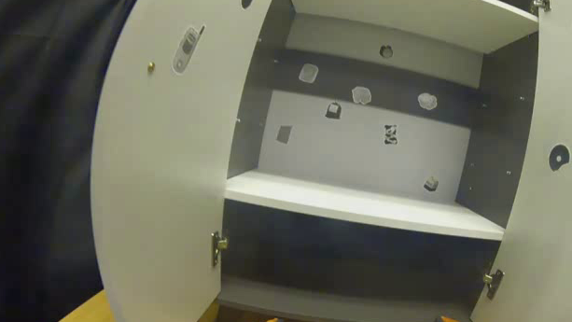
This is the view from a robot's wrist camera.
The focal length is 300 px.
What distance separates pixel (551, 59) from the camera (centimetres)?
Around 31.6 centimetres.
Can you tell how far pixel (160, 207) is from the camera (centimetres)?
26.6 centimetres, roughly.
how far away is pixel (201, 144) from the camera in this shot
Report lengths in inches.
I'd say 13.1 inches.
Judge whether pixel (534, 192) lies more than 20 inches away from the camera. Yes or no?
No
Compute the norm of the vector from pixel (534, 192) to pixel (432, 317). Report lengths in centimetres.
Best guess: 29.4 centimetres.
